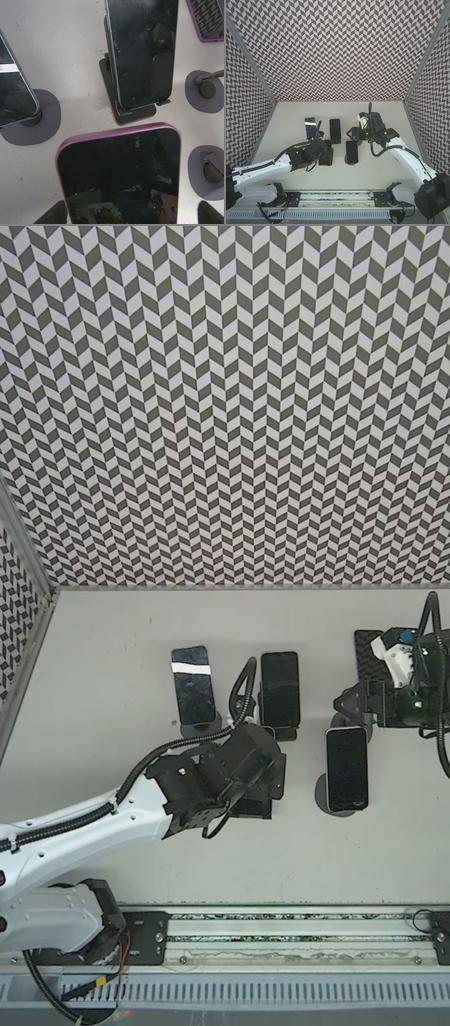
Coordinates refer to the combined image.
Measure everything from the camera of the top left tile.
Operator: I need the actual distance from pixel x=139, y=137 to the purple-edged phone seen at x=119, y=165, not the on-screen one.
1. 85 millimetres
2. 41 millimetres
3. 20 millimetres
4. 176 millimetres
Robot: 3
Operator: Where along the depth axis is pixel x=88, y=50, counting from the camera?
1. 171 millimetres
2. 275 millimetres
Robot: 2
Operator: the depth at the purple-edged phone seen at x=119, y=165?
1. 80 millimetres
2. 40 millimetres
3. 319 millimetres
4. 160 millimetres
Robot: 1
Operator: In three-dimensional space, how far apart are pixel x=123, y=23 and pixel x=88, y=50?
1. 143 millimetres
2. 271 millimetres
Robot: 1
Operator: I need to know: is pixel x=123, y=23 over 300 millimetres from the camera?
1. No
2. Yes
Robot: 1
Operator: So how far away from us is pixel x=6, y=102 in this picture?
1. 729 millimetres
2. 159 millimetres
3. 340 millimetres
4. 74 millimetres
Robot: 2
Operator: Which is at less depth: pixel x=7, y=93 or pixel x=6, y=131?
1. pixel x=6, y=131
2. pixel x=7, y=93
Robot: 2
